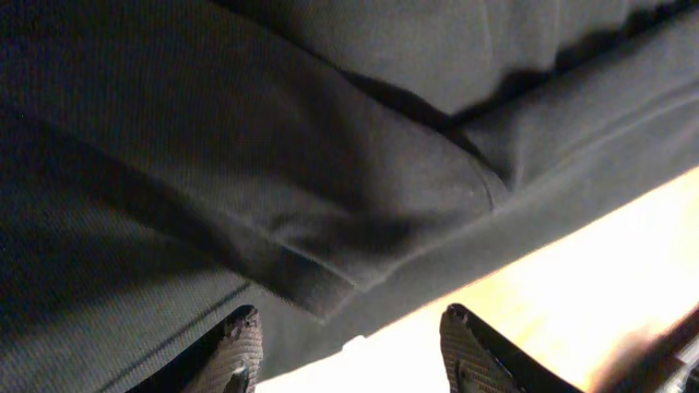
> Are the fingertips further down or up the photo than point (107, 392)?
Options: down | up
up
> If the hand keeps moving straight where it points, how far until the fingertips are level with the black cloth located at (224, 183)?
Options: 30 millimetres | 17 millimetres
17 millimetres
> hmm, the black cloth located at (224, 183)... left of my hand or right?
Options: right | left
left
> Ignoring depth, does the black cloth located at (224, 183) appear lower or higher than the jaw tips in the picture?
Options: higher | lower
higher
